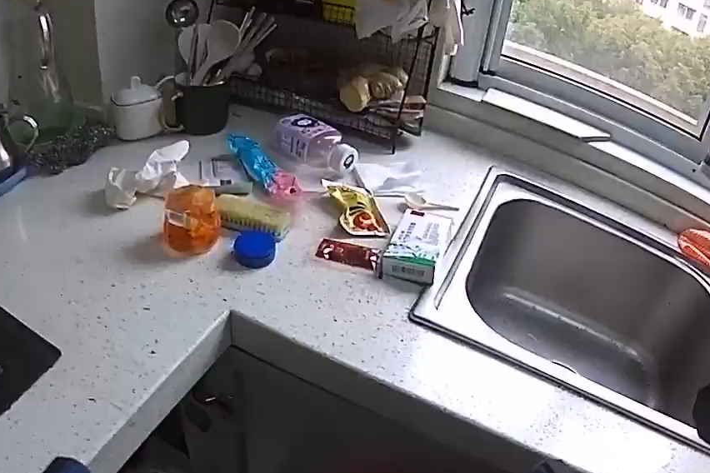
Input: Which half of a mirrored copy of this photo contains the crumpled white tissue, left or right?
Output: right
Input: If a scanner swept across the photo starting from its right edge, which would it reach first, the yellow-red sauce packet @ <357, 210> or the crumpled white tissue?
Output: the yellow-red sauce packet
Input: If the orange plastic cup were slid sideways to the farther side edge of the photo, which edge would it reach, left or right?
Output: right
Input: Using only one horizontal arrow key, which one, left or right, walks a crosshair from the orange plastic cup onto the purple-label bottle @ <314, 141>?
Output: right
